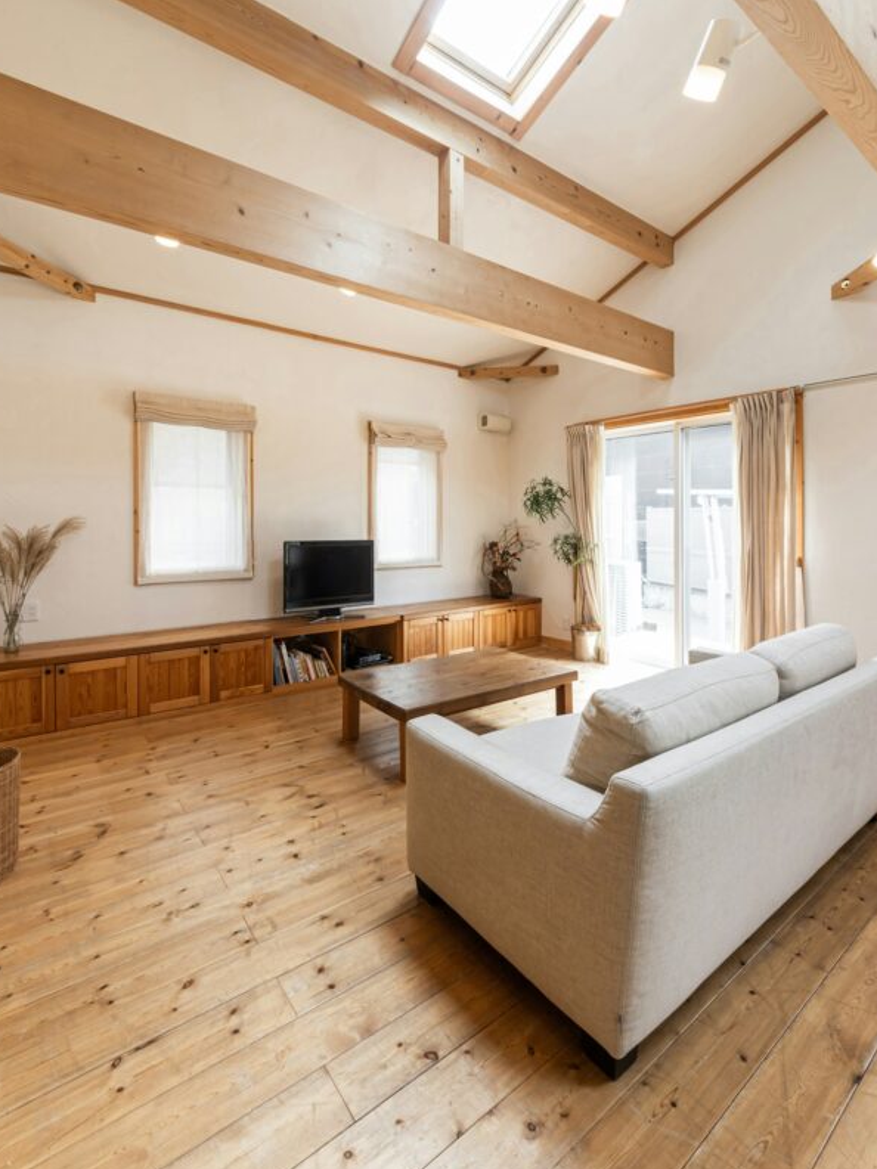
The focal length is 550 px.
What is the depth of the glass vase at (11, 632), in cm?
327.3
